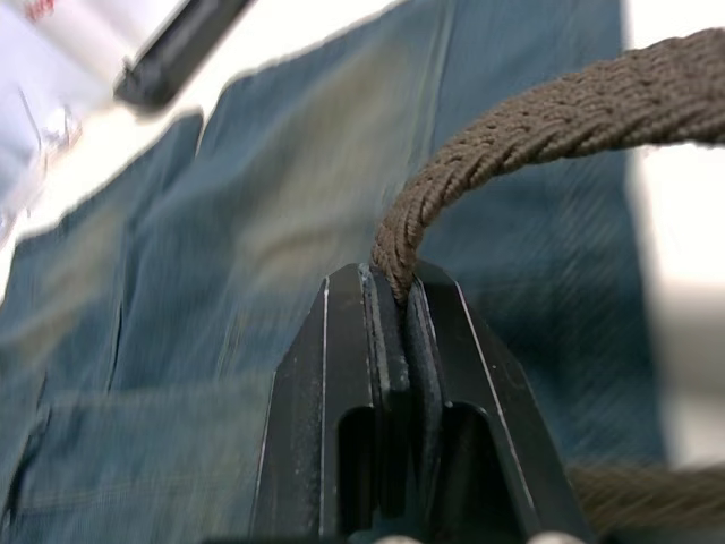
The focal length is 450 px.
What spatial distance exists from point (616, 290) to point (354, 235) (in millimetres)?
107

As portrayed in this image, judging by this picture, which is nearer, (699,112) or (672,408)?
(699,112)

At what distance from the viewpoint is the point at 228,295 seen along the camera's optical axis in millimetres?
221

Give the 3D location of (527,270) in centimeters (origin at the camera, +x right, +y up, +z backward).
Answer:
(4.8, -0.2, -12.6)

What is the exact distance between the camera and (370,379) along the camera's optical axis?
60mm

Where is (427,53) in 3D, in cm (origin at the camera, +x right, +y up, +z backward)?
(3.6, 11.2, -23.1)

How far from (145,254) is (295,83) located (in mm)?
161

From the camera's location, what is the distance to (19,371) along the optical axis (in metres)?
0.338

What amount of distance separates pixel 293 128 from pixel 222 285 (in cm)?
11.0

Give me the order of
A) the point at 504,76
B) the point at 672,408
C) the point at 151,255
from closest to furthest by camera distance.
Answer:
the point at 672,408 < the point at 504,76 < the point at 151,255

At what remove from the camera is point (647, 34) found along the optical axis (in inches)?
5.95

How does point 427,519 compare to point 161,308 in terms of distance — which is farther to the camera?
point 161,308

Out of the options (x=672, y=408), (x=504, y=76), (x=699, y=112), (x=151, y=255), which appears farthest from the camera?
(x=151, y=255)

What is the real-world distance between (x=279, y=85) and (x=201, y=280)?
0.579ft

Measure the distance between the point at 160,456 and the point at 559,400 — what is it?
164 millimetres

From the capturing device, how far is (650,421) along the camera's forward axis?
0.306 feet

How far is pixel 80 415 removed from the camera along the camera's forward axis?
240 mm

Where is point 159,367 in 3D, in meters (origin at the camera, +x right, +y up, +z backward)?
(-0.102, -0.052, -0.222)

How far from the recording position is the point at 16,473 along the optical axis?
249 millimetres

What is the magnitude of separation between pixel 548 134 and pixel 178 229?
0.267m

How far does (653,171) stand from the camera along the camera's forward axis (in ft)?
0.396

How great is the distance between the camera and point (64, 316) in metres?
0.339
